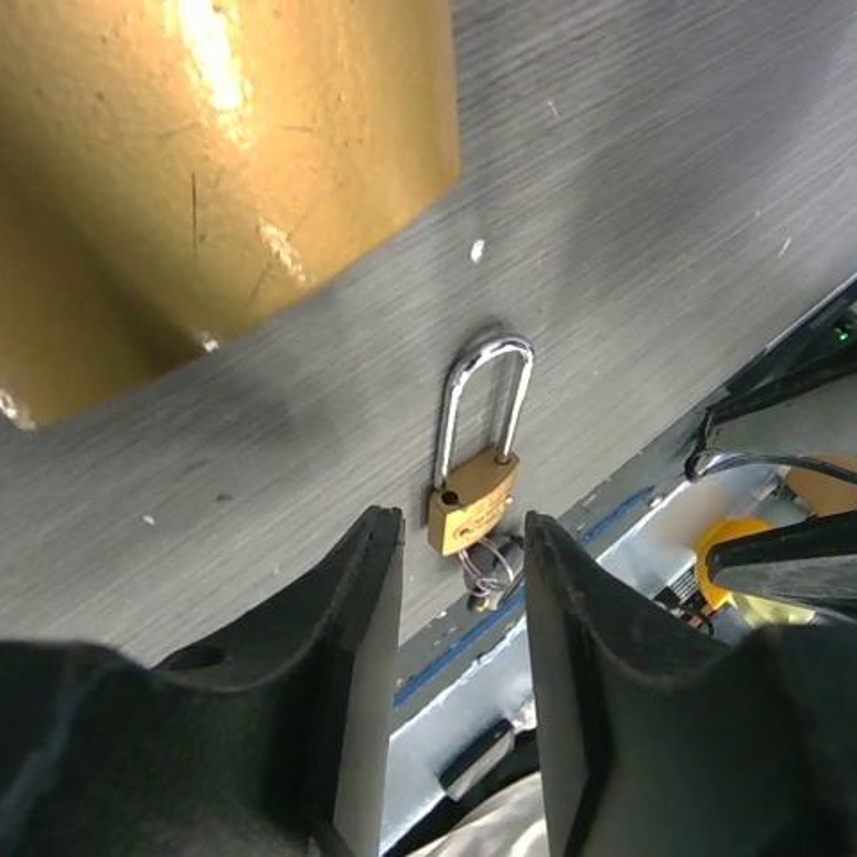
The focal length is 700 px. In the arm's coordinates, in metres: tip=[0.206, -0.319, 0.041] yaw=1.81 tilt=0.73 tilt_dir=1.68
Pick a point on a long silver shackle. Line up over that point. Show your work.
Long silver shackle: at (449, 416)
Spot straight below the gripper: (378, 433)
Error right in the picture ≈ 0.019 m
Error up in the picture ≈ -0.009 m (measured in the arm's xy plane; from this camera angle, the point appears above the landing spot)
Picture right, in the arm's axes = (cos(yaw), sin(yaw)) = (cos(1.81), sin(1.81)) = (-0.237, 0.972)
Picture up, in the arm's axes = (-sin(yaw), cos(yaw)) = (-0.972, -0.237)
Move = error right · picture right + error up · picture up = 0.019 · (-0.237, 0.972) + (-0.009) · (-0.972, -0.237) = (0.004, 0.021) m
Goal = tip + move = (0.206, -0.319) + (0.004, 0.021) = (0.210, -0.298) m
Length of the move = √(0.004² + 0.021²) = 0.021 m
Already lined up (within 0.02 m)? 0.021 ≥ 0.02, so no
